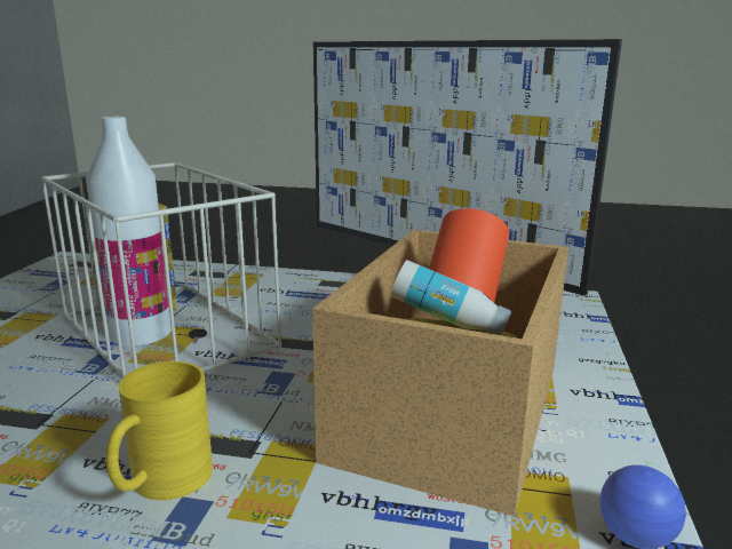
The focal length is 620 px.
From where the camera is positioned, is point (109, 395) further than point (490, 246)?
Yes

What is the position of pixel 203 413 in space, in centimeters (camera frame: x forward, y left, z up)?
(58.2, 15.3, -13.0)

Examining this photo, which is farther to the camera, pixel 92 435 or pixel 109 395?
pixel 109 395

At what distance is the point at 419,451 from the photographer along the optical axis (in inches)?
22.79

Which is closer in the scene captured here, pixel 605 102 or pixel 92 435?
pixel 92 435

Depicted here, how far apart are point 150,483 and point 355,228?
0.60m

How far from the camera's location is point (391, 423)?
0.58 meters

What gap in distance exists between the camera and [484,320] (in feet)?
2.06

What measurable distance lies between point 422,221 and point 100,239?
46.8cm

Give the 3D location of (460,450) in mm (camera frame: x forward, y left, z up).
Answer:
(561, -85, -158)

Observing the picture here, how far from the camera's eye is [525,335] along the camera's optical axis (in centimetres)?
52.3

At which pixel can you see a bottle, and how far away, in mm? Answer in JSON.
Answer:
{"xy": [448, 300], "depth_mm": 627}

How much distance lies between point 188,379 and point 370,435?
0.616 ft

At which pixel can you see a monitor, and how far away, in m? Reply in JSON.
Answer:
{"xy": [466, 137], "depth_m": 0.883}

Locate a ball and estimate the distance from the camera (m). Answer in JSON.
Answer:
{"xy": [643, 507], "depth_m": 0.497}

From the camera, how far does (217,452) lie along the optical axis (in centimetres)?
64.8

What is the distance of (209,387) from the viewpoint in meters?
0.77

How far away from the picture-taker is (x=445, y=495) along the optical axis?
58.3 centimetres

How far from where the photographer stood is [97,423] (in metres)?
0.70

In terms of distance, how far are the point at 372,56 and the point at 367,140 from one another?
12.8cm

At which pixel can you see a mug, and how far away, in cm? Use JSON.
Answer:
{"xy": [471, 249], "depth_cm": 67.6}
